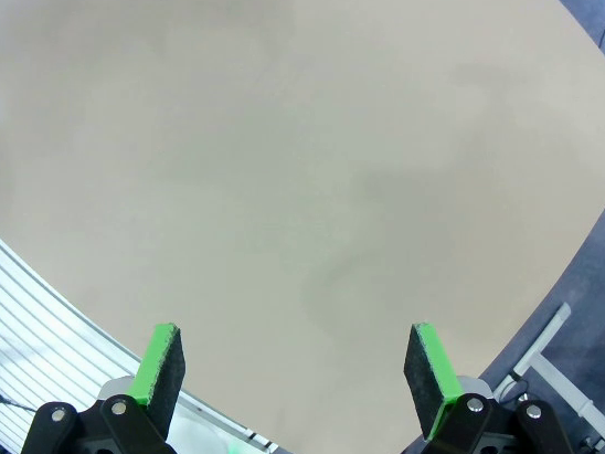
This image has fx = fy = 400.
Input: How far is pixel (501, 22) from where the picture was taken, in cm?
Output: about 34.2 centimetres
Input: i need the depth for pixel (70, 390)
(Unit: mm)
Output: about 542 millimetres
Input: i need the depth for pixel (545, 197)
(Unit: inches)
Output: about 14.7 inches
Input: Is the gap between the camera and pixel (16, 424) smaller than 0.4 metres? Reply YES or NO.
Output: NO
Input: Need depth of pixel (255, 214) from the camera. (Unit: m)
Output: about 0.369 metres
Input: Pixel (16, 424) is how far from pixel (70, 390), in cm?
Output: about 19.1 centimetres
